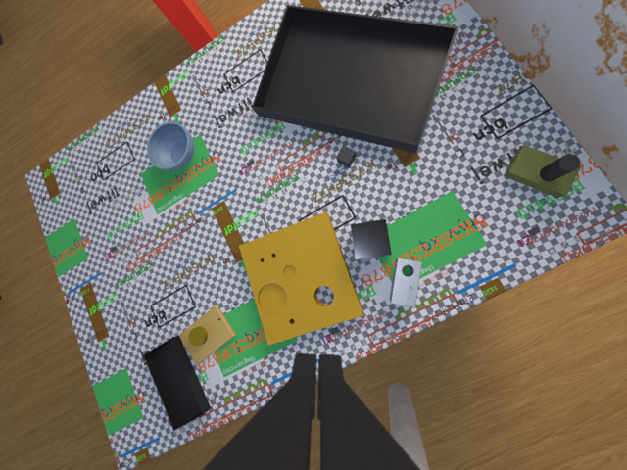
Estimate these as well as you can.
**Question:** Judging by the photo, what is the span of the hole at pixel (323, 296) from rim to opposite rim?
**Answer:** 3 cm

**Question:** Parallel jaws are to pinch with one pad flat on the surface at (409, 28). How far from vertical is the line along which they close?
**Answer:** 90 deg

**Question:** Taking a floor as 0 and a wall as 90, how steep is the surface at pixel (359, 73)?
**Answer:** 0 deg

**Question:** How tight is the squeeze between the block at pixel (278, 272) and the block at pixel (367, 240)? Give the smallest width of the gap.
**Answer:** 2 cm

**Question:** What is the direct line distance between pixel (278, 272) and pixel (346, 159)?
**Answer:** 22 cm

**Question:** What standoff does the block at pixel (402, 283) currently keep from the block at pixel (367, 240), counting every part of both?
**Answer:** 1 cm

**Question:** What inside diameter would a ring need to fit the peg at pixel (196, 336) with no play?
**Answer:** 3 cm

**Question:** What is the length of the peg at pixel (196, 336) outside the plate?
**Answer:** 1 cm

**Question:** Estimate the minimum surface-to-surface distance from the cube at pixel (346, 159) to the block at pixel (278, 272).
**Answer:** 9 cm

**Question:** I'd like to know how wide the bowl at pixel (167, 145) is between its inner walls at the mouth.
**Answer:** 8 cm

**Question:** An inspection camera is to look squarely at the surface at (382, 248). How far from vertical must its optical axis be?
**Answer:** 0 deg

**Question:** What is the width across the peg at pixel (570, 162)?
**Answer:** 2 cm

